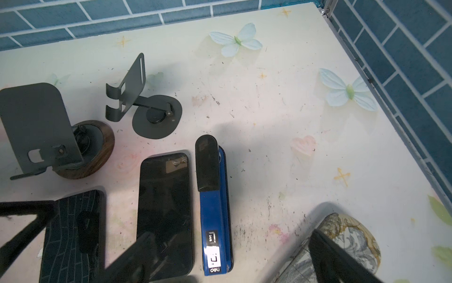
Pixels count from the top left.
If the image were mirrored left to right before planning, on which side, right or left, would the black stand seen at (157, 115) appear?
right
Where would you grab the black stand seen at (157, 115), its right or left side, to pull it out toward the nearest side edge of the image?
left
